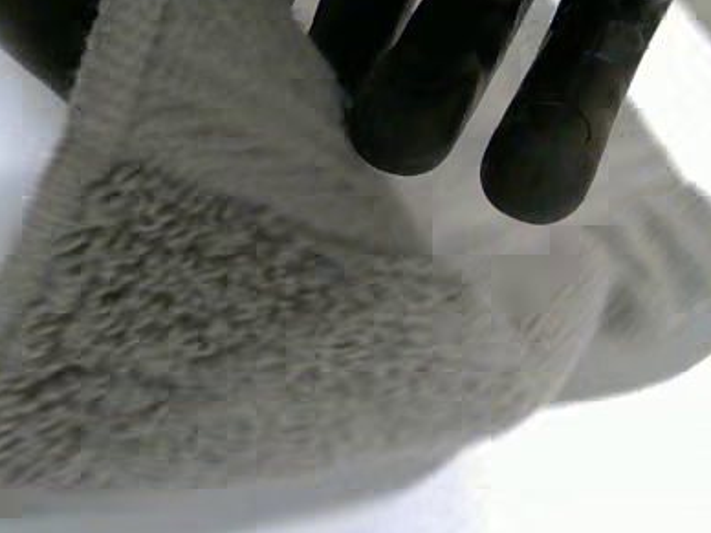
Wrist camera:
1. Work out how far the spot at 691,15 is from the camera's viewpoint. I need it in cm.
63.4 cm
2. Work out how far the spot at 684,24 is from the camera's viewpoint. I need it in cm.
61.1 cm
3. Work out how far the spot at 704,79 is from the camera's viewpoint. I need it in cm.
55.8 cm
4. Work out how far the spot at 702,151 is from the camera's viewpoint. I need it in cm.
47.2 cm
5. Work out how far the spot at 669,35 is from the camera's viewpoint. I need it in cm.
57.2 cm
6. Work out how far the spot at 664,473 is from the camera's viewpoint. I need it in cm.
25.6 cm
